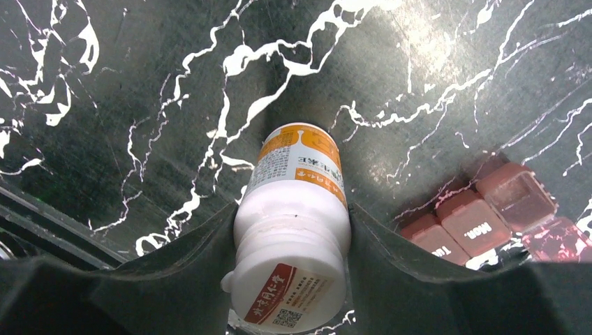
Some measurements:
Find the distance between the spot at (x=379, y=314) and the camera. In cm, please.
9.3 centimetres.
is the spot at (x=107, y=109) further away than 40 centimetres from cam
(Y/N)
N.
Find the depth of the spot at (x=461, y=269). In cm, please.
7.0 centimetres.
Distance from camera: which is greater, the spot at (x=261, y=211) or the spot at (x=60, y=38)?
The spot at (x=60, y=38).
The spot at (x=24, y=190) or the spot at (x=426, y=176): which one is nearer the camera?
The spot at (x=426, y=176).
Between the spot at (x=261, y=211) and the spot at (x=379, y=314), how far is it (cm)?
5.3 centimetres.
